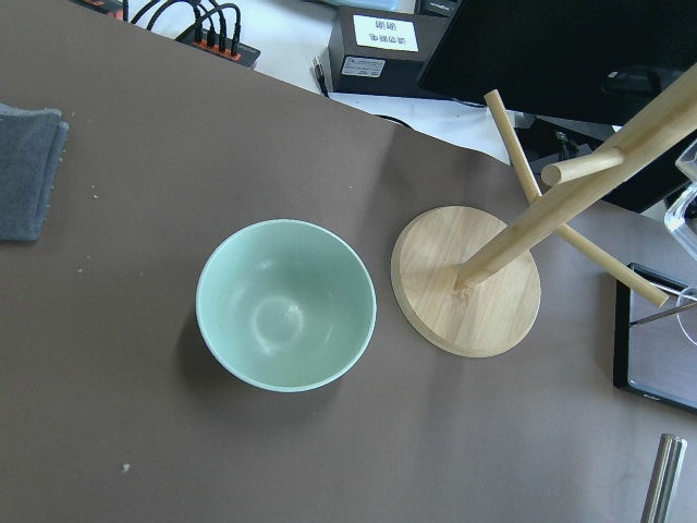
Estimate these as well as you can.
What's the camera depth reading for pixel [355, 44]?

Approx. 614 millimetres.

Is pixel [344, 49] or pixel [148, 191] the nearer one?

Pixel [148, 191].

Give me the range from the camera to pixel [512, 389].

Approx. 452 millimetres.

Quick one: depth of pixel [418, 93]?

Approx. 683 millimetres.

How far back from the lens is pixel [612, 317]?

Approx. 508 millimetres.

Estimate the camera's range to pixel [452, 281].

Approx. 467 millimetres.

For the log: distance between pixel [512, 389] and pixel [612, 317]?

Approx. 144 millimetres.

